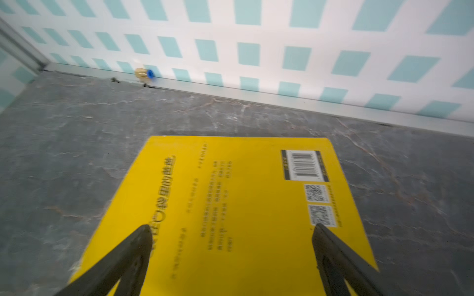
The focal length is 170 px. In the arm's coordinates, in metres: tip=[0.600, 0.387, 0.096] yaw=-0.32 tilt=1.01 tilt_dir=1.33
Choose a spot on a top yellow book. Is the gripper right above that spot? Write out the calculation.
Top yellow book: at (244, 194)
Going straight down, the gripper lands at: (239, 240)
Gap right in the image ~ 0.004 m
Gap up in the image ~ 0.033 m
Image right, in the arm's axes = (cos(yaw), sin(yaw)) = (cos(-0.32), sin(-0.32)) = (0.949, -0.315)
Image up, in the arm's axes = (-sin(yaw), cos(yaw)) = (0.315, 0.949)
Move = gap right * image right + gap up * image up = 0.004 * (0.949, -0.315) + 0.033 * (0.315, 0.949) = (0.014, 0.030) m
New position = tip + move = (0.600, 0.387) + (0.014, 0.030) = (0.614, 0.417) m
Distance to move = sqrt(0.014**2 + 0.030**2) = 0.033 m
Lined up (within 0.02 m)? 0.033 >= 0.02, so no
